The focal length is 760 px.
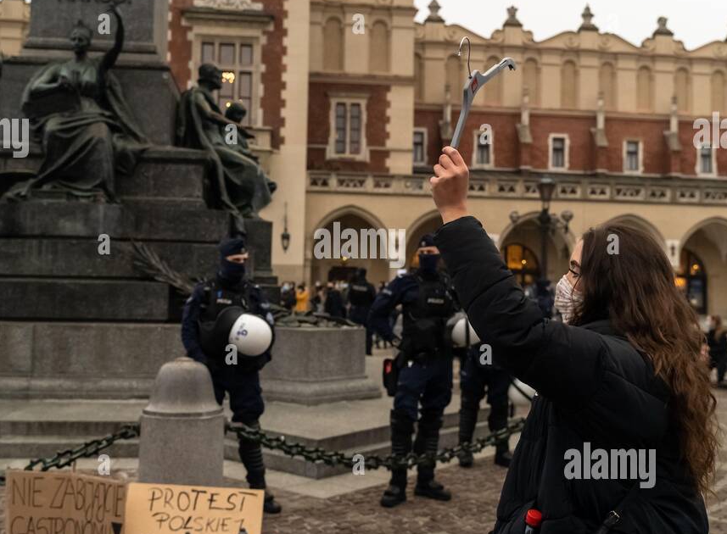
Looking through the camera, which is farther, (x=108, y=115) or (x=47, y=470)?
(x=108, y=115)

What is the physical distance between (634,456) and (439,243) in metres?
0.67

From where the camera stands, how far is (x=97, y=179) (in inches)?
332

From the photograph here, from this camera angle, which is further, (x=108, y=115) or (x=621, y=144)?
(x=621, y=144)

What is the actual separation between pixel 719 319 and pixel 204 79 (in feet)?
37.7

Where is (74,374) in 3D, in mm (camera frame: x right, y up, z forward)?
(-2900, -1076, 7563)

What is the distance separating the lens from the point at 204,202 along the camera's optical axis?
9.03 m

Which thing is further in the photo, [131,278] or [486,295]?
[131,278]

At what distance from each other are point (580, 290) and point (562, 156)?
1635 inches

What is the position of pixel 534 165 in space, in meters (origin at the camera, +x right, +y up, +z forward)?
(9.12, 5.42, 40.78)

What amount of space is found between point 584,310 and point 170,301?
663 cm

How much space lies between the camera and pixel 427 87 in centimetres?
4032

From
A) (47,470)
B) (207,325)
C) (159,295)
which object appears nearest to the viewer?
(47,470)

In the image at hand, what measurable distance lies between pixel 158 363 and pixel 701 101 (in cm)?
4209

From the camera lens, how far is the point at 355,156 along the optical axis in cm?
3535

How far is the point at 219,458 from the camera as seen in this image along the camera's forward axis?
15.5 ft

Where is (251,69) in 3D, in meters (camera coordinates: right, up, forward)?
(-4.74, 8.37, 32.28)

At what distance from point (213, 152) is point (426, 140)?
1243 inches

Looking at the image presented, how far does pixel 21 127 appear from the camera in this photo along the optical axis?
887 centimetres

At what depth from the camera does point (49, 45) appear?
9.27 metres

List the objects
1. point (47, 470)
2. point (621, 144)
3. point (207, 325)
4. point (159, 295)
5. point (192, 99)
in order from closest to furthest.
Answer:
point (47, 470) < point (207, 325) < point (159, 295) < point (192, 99) < point (621, 144)

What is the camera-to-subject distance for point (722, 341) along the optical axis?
14.5 m

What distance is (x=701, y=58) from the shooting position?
42854 millimetres
